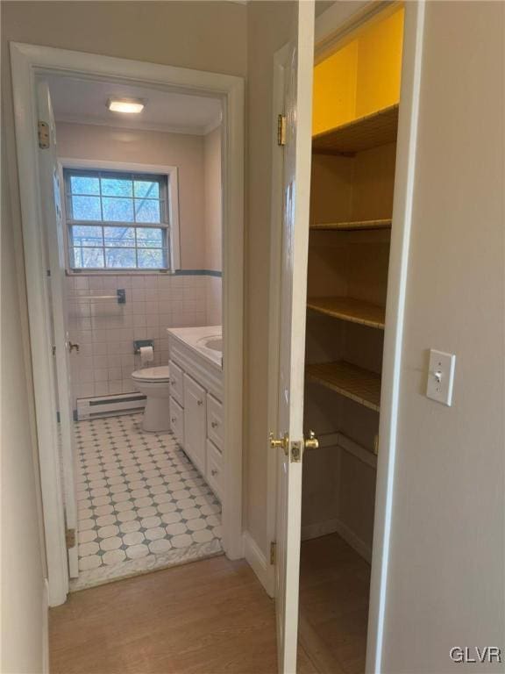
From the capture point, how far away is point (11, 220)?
163 cm

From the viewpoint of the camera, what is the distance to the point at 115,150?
13.0ft

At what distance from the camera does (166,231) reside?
4.32 meters

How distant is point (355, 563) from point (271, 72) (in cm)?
216

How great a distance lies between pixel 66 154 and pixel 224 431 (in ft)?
9.69

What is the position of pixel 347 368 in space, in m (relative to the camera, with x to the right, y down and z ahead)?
(0.44, 0.14, 2.11)

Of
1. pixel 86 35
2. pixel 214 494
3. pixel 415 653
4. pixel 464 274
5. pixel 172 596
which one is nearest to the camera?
pixel 464 274

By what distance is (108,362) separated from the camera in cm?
424

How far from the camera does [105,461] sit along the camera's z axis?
328 cm

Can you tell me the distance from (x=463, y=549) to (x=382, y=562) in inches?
12.8

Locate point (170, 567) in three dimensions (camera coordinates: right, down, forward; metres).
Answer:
(-0.39, 1.09, 2.17)

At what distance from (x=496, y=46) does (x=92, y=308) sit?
148 inches

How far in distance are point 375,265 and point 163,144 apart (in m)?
2.86

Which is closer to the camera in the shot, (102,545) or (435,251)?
(435,251)

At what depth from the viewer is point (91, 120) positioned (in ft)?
12.5

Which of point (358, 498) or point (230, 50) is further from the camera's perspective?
point (358, 498)

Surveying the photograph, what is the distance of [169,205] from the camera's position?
423 cm

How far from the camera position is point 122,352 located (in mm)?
4270

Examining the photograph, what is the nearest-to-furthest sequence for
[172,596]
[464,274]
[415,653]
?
[464,274], [415,653], [172,596]

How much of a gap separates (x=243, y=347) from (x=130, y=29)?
52.1 inches

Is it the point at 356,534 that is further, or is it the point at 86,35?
the point at 356,534

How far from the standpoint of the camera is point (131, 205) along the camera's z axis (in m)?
4.20

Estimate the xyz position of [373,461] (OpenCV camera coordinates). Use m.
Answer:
(0.56, 0.57, 2.09)
